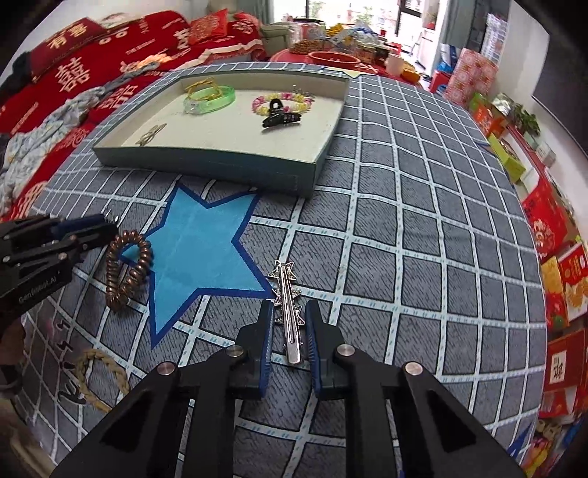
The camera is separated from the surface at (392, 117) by 24.2 cm.
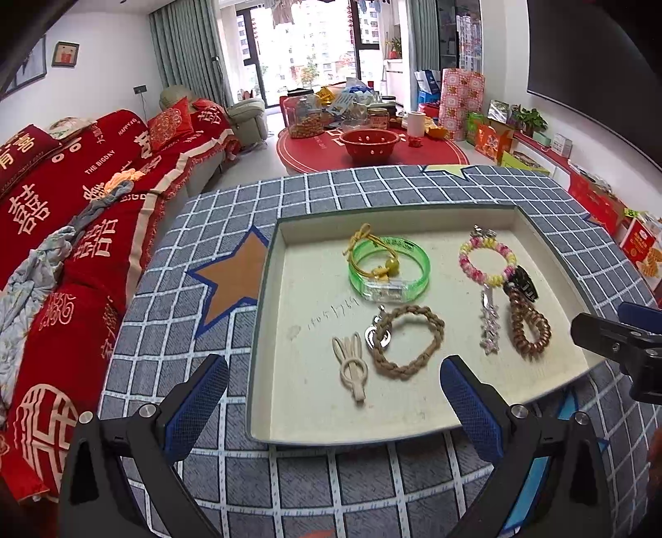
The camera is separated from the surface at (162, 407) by 6.3 cm.
